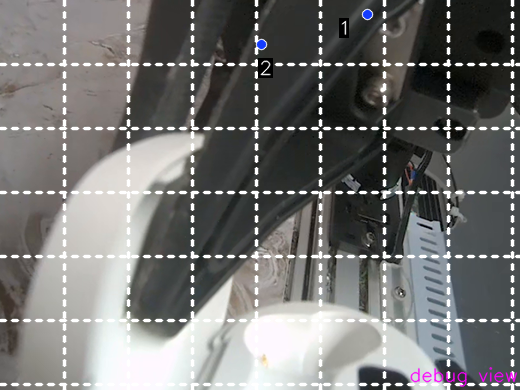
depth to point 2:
0.07 meters
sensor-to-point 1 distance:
0.07 meters
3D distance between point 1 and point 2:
0.02 meters
